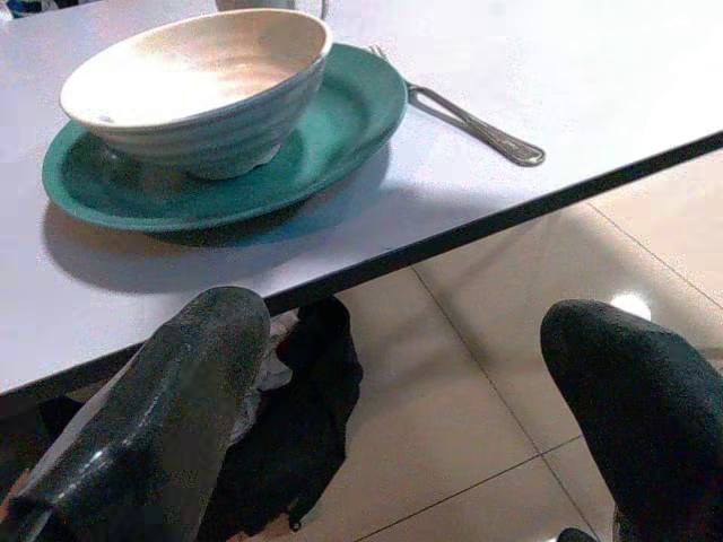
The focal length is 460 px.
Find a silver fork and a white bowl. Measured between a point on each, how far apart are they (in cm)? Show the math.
Silver fork: pixel (517, 151), depth ≈ 26.1 cm
White bowl: pixel (201, 96), depth ≈ 30.0 cm
Difference across the image ≈ 20.1 cm
Depth difference = 30.0 - 26.1 = 3.9 cm
Total distance = sqrt(difference across the image^2 + depth difference^2) = sqrt(20.1^2 + 3.9^2) = 20.5 cm
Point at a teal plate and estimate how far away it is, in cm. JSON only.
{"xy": [98, 185], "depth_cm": 25.8}
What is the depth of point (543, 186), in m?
0.238
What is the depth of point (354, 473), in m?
0.829
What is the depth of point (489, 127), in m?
0.280
